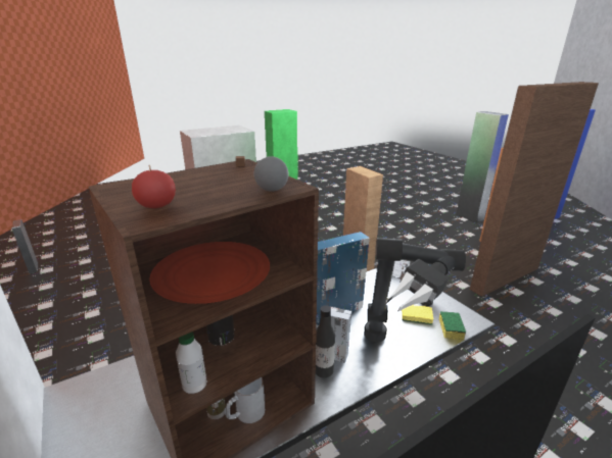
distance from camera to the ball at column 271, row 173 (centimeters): 67.8
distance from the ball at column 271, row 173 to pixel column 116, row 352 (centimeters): 189.7
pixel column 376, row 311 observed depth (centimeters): 116.4
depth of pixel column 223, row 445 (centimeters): 88.2
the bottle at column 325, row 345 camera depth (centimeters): 102.6
